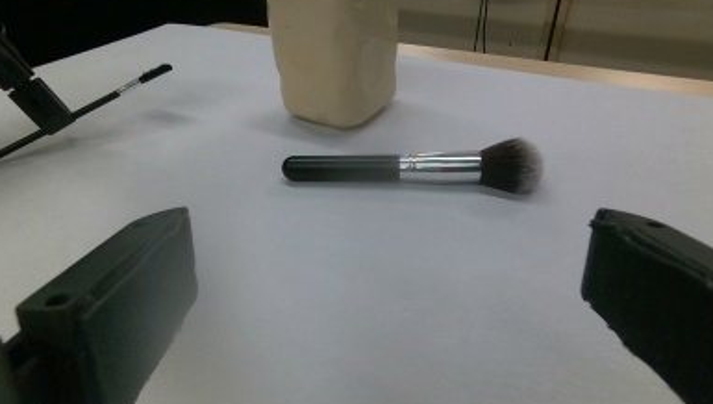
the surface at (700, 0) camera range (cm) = 111.1
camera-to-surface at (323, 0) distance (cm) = 26.0
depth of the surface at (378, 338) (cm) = 17.7
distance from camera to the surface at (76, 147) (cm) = 32.8
